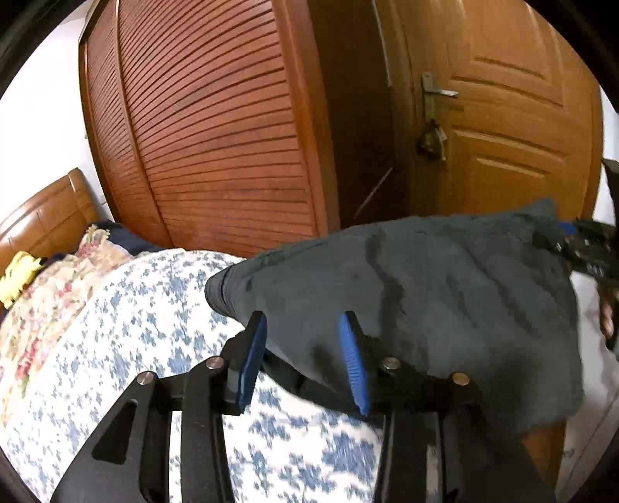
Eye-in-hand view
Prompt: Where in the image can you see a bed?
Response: (116, 348)

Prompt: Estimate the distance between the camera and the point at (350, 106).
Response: 426 mm

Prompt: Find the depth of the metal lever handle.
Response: 559 mm

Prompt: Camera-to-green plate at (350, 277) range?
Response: not visible

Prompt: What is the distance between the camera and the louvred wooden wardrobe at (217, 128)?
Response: 429 mm

